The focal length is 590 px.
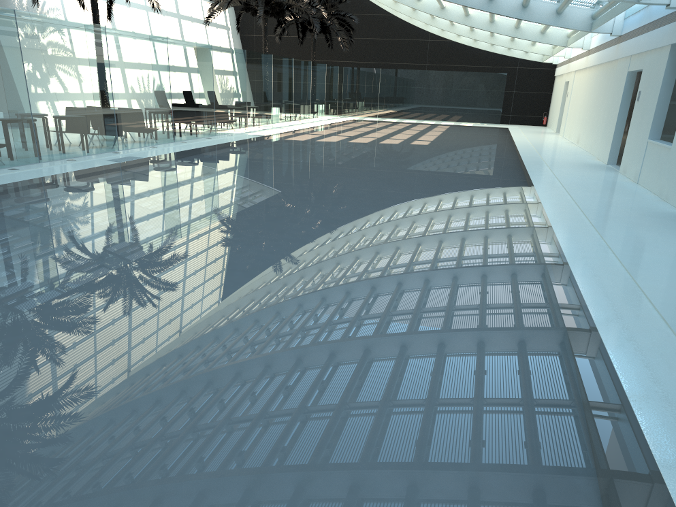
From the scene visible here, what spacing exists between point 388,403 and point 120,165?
10975mm

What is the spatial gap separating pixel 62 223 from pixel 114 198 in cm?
183

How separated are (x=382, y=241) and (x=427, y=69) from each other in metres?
32.0

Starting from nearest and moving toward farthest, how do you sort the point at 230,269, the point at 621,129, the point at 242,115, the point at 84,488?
the point at 84,488 → the point at 230,269 → the point at 621,129 → the point at 242,115

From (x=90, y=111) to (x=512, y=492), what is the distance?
13646 millimetres

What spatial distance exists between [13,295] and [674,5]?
12438 millimetres

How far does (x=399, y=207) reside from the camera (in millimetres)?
9514

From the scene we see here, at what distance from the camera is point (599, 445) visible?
3.02m

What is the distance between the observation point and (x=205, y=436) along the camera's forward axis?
2.95m

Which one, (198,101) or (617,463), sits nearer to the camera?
(617,463)

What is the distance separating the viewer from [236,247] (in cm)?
675

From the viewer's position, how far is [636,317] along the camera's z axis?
496 cm

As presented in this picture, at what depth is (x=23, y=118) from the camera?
470 inches

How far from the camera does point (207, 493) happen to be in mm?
2499

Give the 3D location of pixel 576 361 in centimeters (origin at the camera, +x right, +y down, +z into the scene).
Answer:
(167, 74, 408)

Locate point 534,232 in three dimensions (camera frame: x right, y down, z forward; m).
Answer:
(2.64, -0.27, 8.17)

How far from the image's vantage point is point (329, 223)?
26.8 feet

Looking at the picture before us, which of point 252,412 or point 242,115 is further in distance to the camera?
point 242,115

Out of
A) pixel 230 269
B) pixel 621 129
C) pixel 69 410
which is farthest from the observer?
pixel 621 129

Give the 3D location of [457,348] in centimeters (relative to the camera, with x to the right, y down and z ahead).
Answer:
(86, 67, 422)

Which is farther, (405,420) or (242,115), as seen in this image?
(242,115)

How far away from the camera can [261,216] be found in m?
8.47

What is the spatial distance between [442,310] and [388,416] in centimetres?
190
